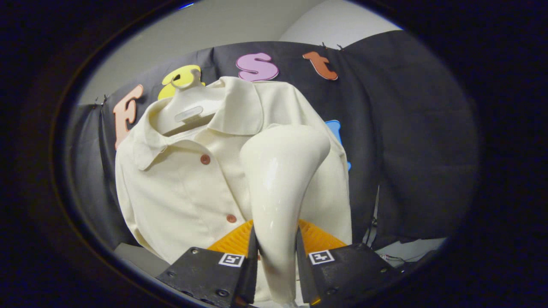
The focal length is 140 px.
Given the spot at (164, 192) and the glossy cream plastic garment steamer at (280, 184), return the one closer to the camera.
the glossy cream plastic garment steamer at (280, 184)
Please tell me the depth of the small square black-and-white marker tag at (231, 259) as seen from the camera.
6 centimetres
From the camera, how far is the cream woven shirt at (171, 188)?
15 centimetres
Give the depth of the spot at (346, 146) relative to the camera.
66 centimetres
